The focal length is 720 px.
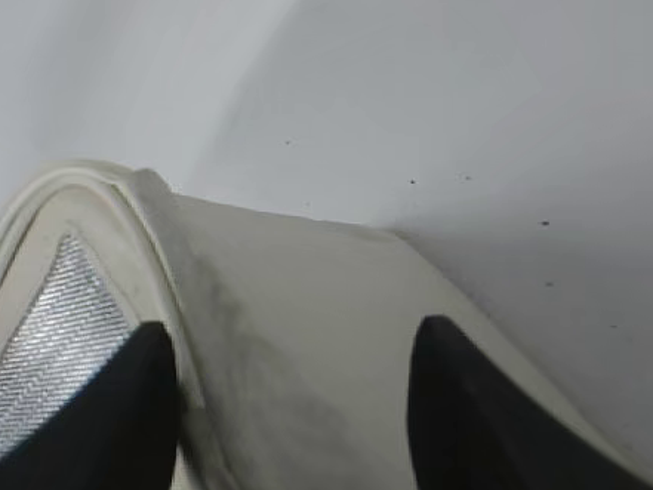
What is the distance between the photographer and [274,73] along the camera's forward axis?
311mm

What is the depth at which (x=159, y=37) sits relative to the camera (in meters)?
0.358

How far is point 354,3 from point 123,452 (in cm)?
23.2

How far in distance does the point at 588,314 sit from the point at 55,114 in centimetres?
31.9

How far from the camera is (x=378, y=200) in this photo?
28.2 cm

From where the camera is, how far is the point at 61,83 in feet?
1.360

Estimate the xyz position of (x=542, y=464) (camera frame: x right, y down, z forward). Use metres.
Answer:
(0.023, 0.023, 0.078)

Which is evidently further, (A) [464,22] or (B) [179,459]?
(A) [464,22]

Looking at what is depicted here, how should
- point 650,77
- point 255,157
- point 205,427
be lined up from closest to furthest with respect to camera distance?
point 205,427 < point 650,77 < point 255,157

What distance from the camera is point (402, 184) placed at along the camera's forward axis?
27.5 centimetres

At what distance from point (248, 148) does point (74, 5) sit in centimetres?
15.9

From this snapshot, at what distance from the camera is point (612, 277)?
23.2 cm

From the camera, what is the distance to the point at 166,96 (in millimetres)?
357

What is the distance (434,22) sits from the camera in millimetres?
262

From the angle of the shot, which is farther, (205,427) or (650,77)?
(650,77)

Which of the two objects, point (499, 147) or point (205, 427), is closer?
point (205, 427)

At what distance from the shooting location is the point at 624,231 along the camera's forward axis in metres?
0.229

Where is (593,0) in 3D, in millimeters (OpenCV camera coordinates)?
(83, -76, 228)

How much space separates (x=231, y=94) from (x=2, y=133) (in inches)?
8.23

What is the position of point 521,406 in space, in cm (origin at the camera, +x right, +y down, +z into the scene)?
(2.4, 2.0, 9.1)

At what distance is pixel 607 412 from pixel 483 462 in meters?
0.169

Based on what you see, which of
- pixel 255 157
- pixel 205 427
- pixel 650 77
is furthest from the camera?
pixel 255 157

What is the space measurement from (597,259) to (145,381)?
0.175 meters
